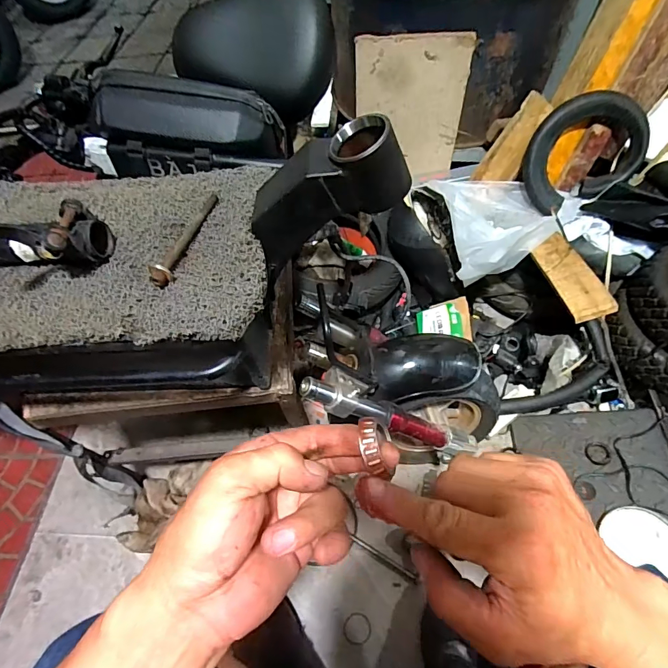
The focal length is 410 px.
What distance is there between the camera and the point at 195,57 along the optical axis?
0.736 metres

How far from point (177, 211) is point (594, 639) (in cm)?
46.5

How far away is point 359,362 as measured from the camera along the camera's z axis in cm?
62.0

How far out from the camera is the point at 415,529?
23.1 centimetres

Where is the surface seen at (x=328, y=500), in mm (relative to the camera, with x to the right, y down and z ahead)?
(-4, 107, 262)

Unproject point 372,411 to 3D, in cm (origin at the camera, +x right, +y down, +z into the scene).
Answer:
(5.4, 10.8, 56.6)

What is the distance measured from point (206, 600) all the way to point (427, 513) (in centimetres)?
12.8

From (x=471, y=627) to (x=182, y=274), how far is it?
0.339m

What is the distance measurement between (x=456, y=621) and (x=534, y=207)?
2.928 feet

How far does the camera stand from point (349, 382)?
557 mm

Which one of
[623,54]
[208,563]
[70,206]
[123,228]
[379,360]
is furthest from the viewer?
[623,54]

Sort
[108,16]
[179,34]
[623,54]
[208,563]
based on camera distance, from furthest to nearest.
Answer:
[108,16] > [623,54] > [179,34] > [208,563]

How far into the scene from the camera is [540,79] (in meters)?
0.933

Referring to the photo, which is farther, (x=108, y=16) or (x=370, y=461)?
(x=108, y=16)

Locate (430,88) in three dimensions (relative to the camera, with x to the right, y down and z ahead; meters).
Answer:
(0.208, -0.528, 0.879)

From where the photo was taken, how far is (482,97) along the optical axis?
907 mm

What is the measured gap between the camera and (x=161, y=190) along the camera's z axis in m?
0.445

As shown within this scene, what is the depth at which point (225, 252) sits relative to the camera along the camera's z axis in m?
0.378

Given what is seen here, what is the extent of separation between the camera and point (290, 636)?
606 mm

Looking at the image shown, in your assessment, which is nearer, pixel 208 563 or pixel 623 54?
pixel 208 563

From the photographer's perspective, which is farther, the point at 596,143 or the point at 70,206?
the point at 596,143

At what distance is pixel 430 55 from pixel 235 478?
91.8 centimetres

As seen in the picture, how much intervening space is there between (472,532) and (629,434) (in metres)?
0.733
